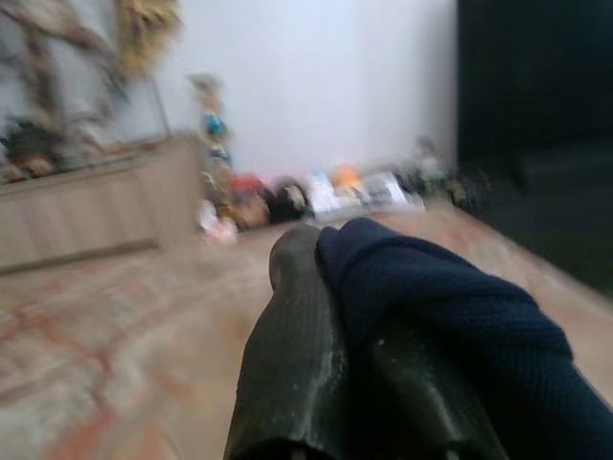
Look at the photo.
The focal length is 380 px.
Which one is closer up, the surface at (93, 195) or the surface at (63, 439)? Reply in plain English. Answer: Depth-wise, of the surface at (93, 195) and the surface at (63, 439), the nearer is the surface at (63, 439).
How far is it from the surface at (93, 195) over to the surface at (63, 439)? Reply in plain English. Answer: From the surface at (93, 195) to the surface at (63, 439) it is 60.2 cm.
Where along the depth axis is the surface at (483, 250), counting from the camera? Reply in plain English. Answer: The picture puts the surface at (483, 250) at a depth of 49.3 cm.
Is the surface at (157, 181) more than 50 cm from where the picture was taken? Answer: yep
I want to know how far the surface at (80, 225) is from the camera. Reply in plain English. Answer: In this image, the depth of the surface at (80, 225) is roughly 79.5 cm.
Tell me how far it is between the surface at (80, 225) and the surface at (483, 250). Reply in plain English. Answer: The surface at (80, 225) and the surface at (483, 250) sit about 76.1 cm from each other.
